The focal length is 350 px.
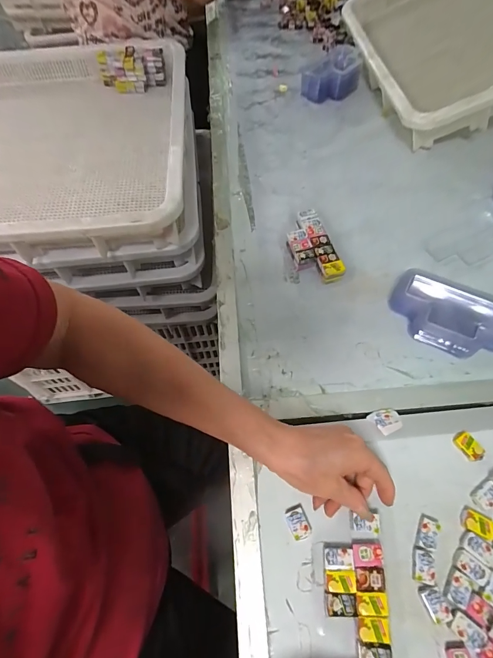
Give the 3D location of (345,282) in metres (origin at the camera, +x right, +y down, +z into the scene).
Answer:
(0.136, -0.060, 0.471)

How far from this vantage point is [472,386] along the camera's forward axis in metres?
0.383

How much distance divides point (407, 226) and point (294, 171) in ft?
0.691

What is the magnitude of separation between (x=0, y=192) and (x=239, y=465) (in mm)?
527

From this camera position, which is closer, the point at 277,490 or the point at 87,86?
the point at 277,490

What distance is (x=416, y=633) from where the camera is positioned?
0.275m

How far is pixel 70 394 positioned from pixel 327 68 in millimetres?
738

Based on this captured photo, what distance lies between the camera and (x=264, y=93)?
2.421ft

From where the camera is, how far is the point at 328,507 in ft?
1.027

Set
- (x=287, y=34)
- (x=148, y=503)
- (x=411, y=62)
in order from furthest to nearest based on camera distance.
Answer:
1. (x=287, y=34)
2. (x=411, y=62)
3. (x=148, y=503)

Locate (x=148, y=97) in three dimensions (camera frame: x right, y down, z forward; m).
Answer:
(-0.182, -0.429, 0.684)

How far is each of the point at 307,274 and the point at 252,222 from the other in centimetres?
12.9

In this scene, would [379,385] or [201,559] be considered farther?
[201,559]

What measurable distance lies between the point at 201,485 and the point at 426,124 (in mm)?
641

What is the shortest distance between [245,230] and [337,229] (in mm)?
140

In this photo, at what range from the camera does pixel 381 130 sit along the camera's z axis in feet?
2.125

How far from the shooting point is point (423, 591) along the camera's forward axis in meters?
0.281

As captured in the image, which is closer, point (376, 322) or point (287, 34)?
point (376, 322)

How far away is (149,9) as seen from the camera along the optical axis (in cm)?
83.5

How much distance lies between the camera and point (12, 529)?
0.197 meters

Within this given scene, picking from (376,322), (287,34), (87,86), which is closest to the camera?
(376,322)

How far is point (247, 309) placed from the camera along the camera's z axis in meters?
0.450

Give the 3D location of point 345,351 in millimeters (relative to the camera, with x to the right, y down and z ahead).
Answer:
(120, 29, 412)
